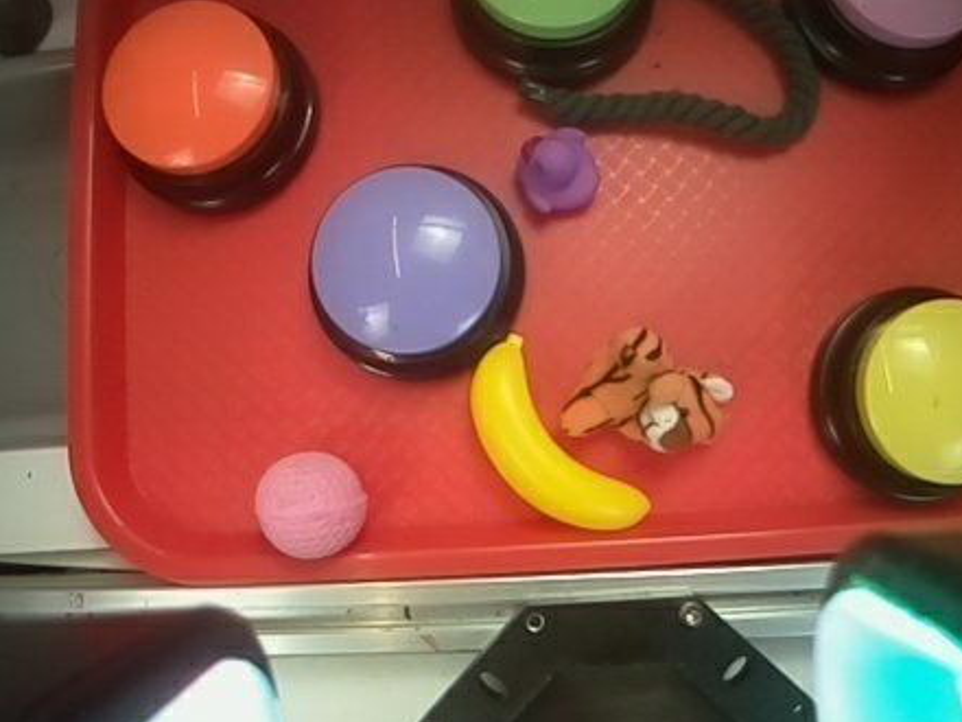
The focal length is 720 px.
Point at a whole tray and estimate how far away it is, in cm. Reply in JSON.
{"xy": [200, 329], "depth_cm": 29.5}
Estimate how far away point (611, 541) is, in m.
0.28
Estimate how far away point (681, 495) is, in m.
0.29
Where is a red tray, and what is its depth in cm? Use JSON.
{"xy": [200, 517], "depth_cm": 28.9}
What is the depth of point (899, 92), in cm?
30.5
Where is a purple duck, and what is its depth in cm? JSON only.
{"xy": [556, 173], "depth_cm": 28.1}
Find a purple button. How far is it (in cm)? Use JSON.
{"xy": [414, 265], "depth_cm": 27.2}
